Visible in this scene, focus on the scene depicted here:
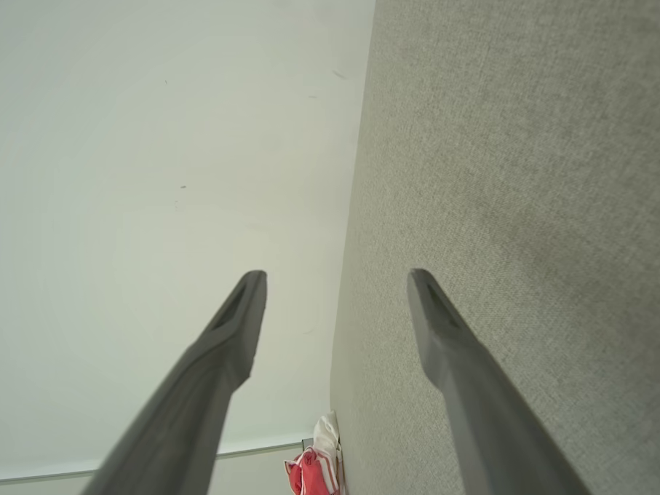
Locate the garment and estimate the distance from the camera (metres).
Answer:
(312,476), 0.482 metres

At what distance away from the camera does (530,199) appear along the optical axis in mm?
123

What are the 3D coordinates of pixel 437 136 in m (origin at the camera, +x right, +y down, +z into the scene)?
(0.056, -0.058, 0.182)

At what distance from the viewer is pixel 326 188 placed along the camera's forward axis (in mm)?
613

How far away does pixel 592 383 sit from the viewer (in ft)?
0.352

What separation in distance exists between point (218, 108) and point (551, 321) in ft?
1.669

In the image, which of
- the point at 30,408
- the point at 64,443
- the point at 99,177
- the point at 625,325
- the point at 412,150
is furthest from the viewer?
the point at 64,443

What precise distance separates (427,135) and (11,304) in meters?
0.807

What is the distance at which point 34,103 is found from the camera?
478 millimetres

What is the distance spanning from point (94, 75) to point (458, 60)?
0.499 metres

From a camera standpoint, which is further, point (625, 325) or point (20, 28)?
point (20, 28)

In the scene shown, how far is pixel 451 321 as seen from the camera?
3.29 inches

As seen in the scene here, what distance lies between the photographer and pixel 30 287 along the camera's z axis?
0.650 m

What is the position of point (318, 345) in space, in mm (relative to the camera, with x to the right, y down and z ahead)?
(-27, 239, 882)

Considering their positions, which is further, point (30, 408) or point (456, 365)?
point (30, 408)

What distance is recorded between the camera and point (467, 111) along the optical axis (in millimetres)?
155

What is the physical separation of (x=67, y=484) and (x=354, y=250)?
1029 mm

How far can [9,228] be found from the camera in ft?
1.898
